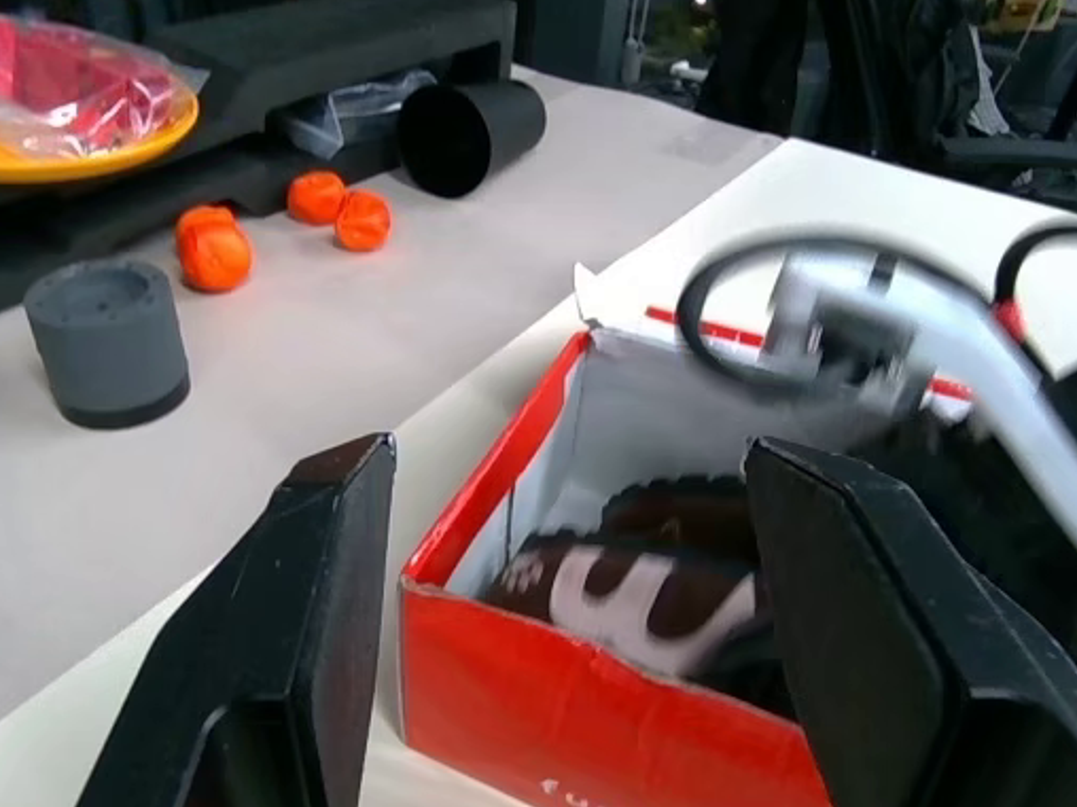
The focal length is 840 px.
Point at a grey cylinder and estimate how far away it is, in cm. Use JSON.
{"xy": [104, 316], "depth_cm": 35.3}
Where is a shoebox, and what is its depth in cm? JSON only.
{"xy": [687, 776], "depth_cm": 20.9}
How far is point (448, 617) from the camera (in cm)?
22.0
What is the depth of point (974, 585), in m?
0.069
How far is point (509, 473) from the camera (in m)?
0.276
